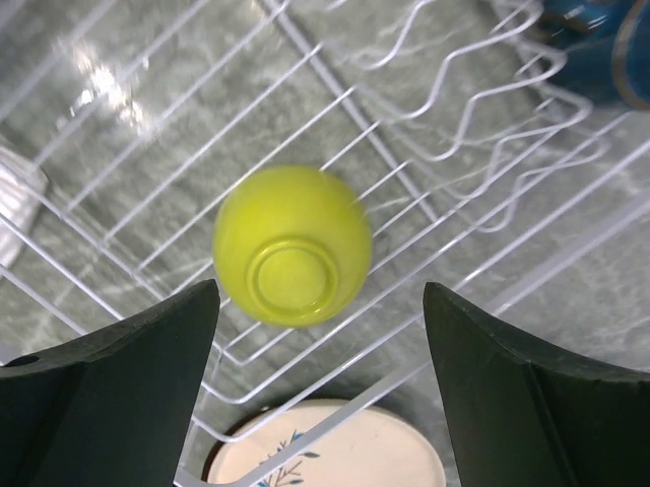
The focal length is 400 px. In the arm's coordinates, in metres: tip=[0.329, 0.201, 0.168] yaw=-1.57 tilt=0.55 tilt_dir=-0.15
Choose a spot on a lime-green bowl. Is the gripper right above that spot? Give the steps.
Lime-green bowl: pixel (291, 240)
Going straight down, the gripper lands at: (310, 227)
Error right in the image: about -0.011 m
Error up in the image: about -0.006 m
Image right, in the arm's axes = (cos(yaw), sin(yaw)) = (cos(-1.57), sin(-1.57)) = (0.001, -1.000)
Image up, in the arm's axes = (-sin(yaw), cos(yaw)) = (1.000, 0.001)
Move = error right * image right + error up * image up = -0.011 * (0.001, -1.000) + (-0.006) * (1.000, 0.001) = (-0.006, 0.011) m
New position = tip + move = (0.329, 0.201) + (-0.006, 0.011) = (0.323, 0.212) m
Length of the move = sqrt((-0.006)^2 + 0.011^2) = 0.013 m
Lined up (within 0.02 m)? 0.013 < 0.02, so yes
